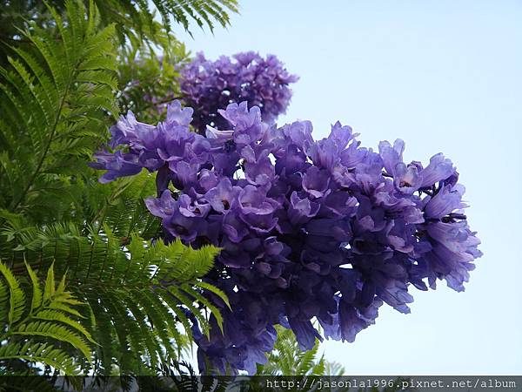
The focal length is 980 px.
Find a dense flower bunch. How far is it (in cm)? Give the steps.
Location: (297, 225)
Edge pixels: (94, 165), (470, 269)
Size in pixels = sqrt((470 - 94)^2 + (269 - 165)^2) = 390 px
True size: about 29.0 cm
Depth = focal length * true size / size in pixels = 980 * 29.0 / 390 = 72.9 cm
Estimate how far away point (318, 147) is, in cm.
73.4
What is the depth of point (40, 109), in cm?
83.9
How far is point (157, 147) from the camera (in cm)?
74.9
